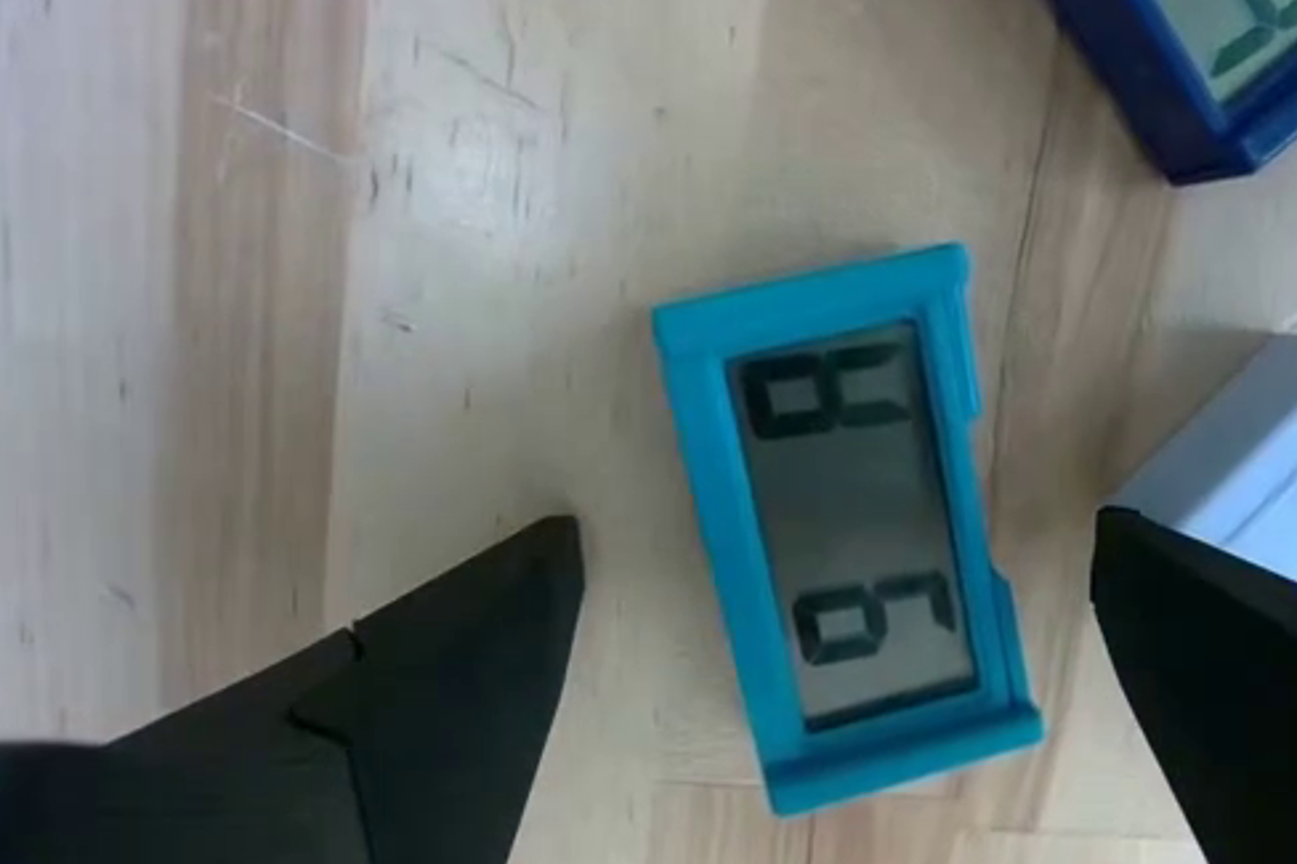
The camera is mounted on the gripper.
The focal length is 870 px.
the small blue-framed digital clock at pixel (817,362) width (real)	0.03 meters.
the small blue-framed digital clock at pixel (817,362) tip-to-tip length	0.06 meters.
